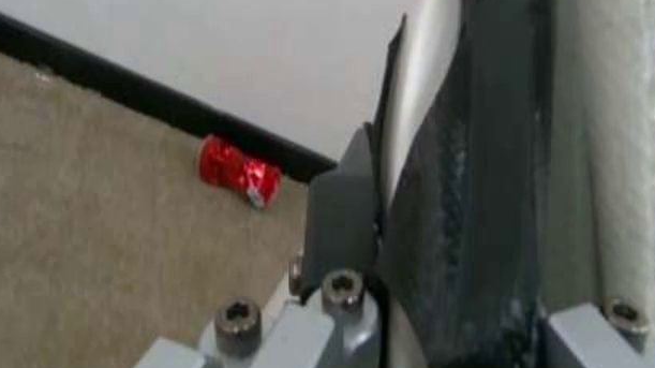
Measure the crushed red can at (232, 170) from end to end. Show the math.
Actual span ≈ 13.2 cm
Edge pixels: (200, 154), (277, 192)
Apparent span = √((277 − 200)² + (192 − 154)²) = 86 px
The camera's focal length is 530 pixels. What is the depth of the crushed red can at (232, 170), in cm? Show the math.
Depth = focal length × actual span / apparent span = 530 × 13.2 / 86 = 81.3 cm
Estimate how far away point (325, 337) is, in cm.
8.4
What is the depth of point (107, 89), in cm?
86.6
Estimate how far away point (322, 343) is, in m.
0.08
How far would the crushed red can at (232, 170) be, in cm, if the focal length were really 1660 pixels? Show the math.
Depth = focal length × actual span / apparent span = 1660 × 13.2 / 86 = 254.8 cm
